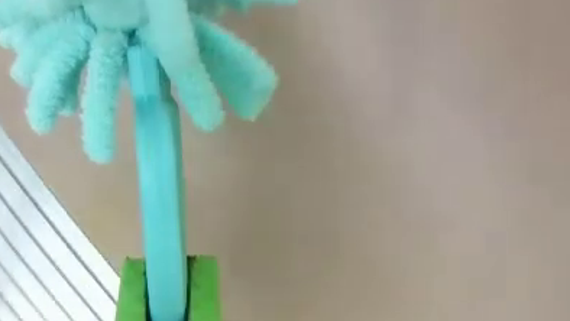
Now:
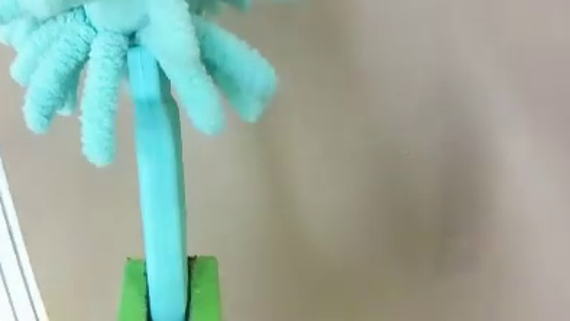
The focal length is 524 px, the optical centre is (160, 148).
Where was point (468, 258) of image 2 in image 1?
[431, 19]
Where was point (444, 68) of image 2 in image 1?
out of view
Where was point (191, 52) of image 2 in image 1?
moved
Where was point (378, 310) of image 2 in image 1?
[379, 93]
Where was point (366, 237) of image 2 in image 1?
[342, 36]
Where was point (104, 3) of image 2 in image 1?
moved
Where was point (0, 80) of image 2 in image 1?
out of view
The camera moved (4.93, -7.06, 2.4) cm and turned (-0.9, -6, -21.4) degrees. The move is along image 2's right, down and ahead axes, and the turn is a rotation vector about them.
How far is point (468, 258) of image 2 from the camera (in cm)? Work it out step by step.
Match in image 1: (431, 19)
Lens distortion: too large to triangulate
Depth ~ 24.2 cm
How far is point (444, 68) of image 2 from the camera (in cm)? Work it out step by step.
Match in image 1: out of view, so can't triangulate
Depth ~ 24.3 cm
